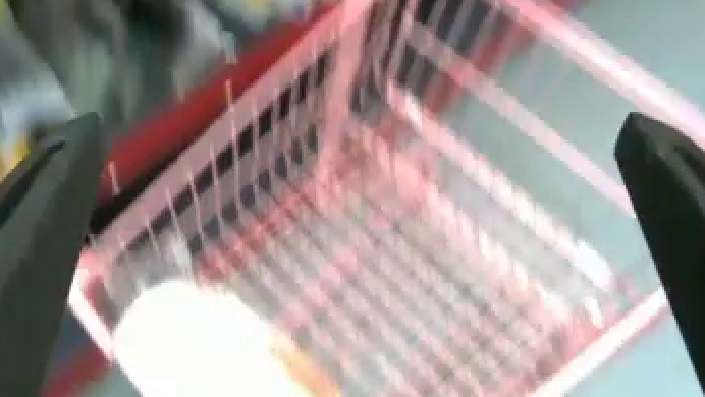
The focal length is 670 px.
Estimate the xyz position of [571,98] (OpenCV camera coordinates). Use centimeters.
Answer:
(44.6, -20.6, 140.9)

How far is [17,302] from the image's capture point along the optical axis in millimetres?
86

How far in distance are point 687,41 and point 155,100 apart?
3.715ft

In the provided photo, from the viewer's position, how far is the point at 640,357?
1.159 m

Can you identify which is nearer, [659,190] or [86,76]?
[659,190]

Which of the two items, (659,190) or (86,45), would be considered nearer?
(659,190)

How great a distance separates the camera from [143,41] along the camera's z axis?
860 mm

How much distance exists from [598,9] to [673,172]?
149.0 cm

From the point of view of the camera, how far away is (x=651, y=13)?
1.462 meters

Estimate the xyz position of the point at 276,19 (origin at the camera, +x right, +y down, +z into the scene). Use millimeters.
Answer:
(-108, -247, 912)

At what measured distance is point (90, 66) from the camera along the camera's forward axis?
2.731 ft

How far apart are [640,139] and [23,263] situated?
0.336 feet

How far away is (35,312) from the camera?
0.301 feet

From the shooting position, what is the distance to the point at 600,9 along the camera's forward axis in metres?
1.465

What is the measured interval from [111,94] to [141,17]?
12.4cm

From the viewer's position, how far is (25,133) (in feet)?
2.536

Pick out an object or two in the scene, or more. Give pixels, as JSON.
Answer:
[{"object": "pink cart", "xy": [577, 43]}]
